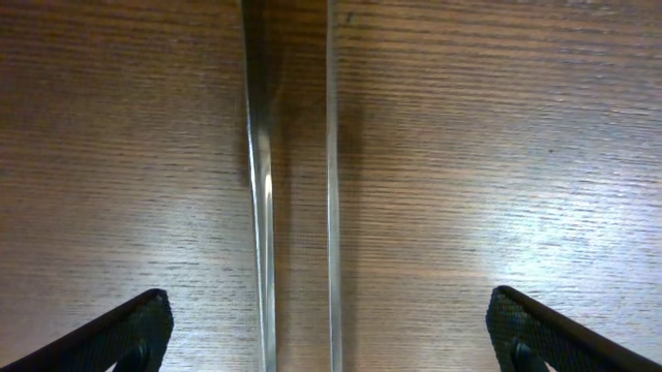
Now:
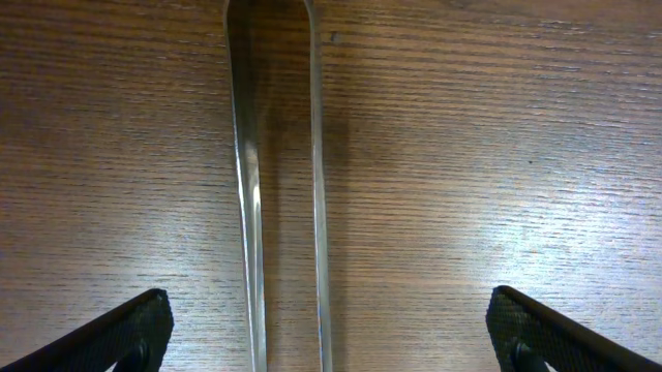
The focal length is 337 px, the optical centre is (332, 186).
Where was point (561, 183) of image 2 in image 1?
[582, 173]
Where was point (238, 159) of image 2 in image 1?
[251, 149]
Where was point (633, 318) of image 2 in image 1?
[652, 314]
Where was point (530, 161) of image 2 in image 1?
[550, 150]
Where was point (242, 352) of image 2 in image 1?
[252, 341]
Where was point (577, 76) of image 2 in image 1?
[604, 61]
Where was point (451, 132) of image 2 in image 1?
[469, 119]
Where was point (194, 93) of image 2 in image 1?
[206, 77]
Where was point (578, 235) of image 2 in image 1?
[598, 227]
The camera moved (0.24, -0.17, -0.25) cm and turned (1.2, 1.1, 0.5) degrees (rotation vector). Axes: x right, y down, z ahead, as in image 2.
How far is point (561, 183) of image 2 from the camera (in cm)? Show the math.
Same point in image 1: (582, 173)
Lens distortion: small
Without the rotation = (582, 173) rotated by (-1.2, -1.1, -0.5) degrees = (572, 178)
Parallax in x = 572 - 561 = 11 px
Pixels from centre = 572 - 332 = 240 px
Depth = (focal length × move right - pixels from centre × move ahead) / parallax = (337 × 0.24 - 240 × (-0.25)) / 11 = (80.88 - (-60)) / 11 = 140.88 / 11 = 12.8 cm
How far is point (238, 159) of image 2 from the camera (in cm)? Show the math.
Same point in image 1: (251, 149)
Lens distortion: small
Without the rotation = (251, 149) rotated by (-1.2, -1.1, -0.5) degrees = (244, 157)
Parallax in x = 244 - 238 = 6 px, too small to triangulate
Depth by eye ≈ 11.3 cm
